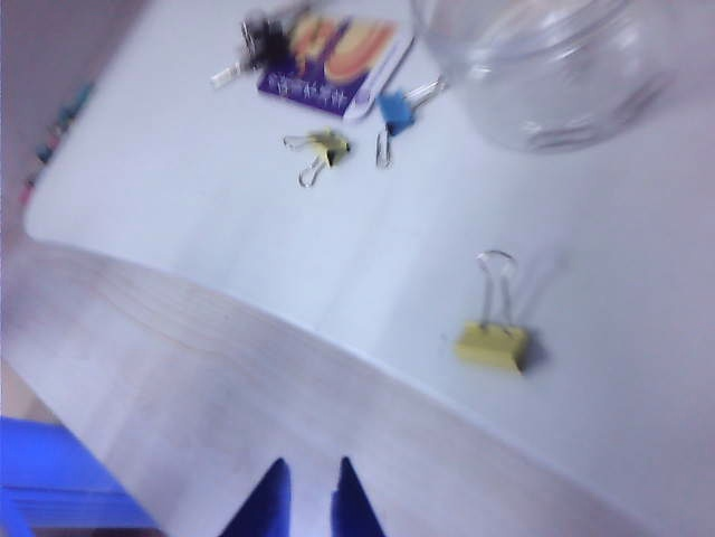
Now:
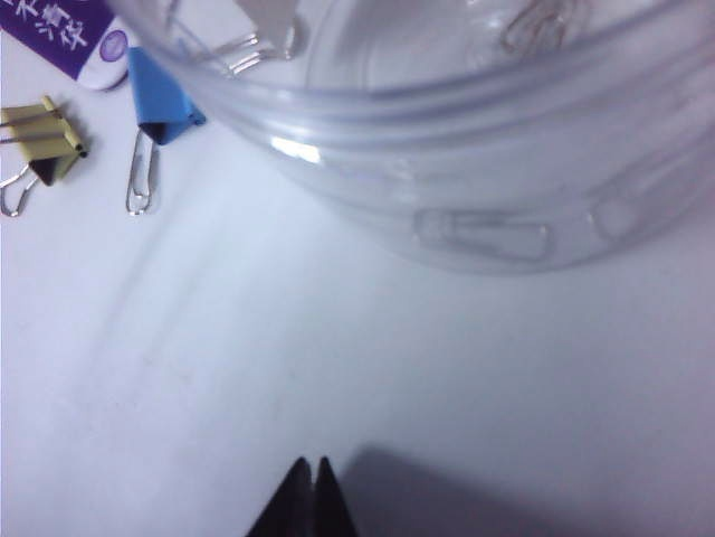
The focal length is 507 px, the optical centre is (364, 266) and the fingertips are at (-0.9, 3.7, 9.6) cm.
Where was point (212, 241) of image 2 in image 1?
[424, 172]
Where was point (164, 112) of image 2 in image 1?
[396, 117]
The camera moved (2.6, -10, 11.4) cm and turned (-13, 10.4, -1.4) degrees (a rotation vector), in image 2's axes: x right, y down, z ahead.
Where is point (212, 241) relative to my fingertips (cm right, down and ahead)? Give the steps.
Match in image 1: (424, 172)
Lens distortion: small
With the camera's turn undone = (424, 172) rotated by (13, -10.4, 1.4) degrees = (336, 47)
Disparity in y = 47 - 241 = -194 px
Pixels from centre = 47 - 266 = -219 px
Depth = (focal length × move down - pixels from centre × move ahead) / disparity = (507 × (-10) - (-219) × 11.4) / (-194) = (-5070 - (-2496.6)) / (-194) = -2573.4 / (-194) = 13.3 cm
Right of the camera = (x - centre x) × depth / focal length = (212 - 364) × 13.3 / 507 = -4.0 cm
Down from the camera = (y - centre y) × depth / focal length = (241 - 266) × 13.3 / 507 = -0.7 cm
From the fingertips = (right, down, depth) - fingertips = (-4.0, -0.7, 13.3) - (-0.9, 3.7, 9.6) = (-3.1, -4.4, 3.7) cm
Between the fingers? no
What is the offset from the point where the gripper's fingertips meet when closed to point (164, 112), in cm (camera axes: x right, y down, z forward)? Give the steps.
Match in image 1: (396, 117)
Lens distortion: small
With the camera's turn undone = (396, 117) rotated by (13, -10.4, 1.4) degrees = (307, -21)
Disparity in x = 307 - 164 = 143 px
Pixels from centre = 307 - 364 = -57 px
Depth = (focal length × move right - pixels from centre × move ahead) / disparity = (507 × 2.6 - (-57) × 11.4) / 143 = (1318.2 - (-649.8)) / 143 = 1968 / 143 = 13.8 cm
Right of the camera = (x - centre x) × depth / focal length = (164 - 364) × 13.8 / 507 = -5.4 cm
Down from the camera = (y - centre y) × depth / focal length = (112 - 266) × 13.8 / 507 = -4.2 cm
From the fingertips = (right, down, depth) - fingertips = (-5.4, -4.2, 13.8) - (-0.9, 3.7, 9.6) = (-4.5, -7.9, 4.2) cm
Between the fingers? no
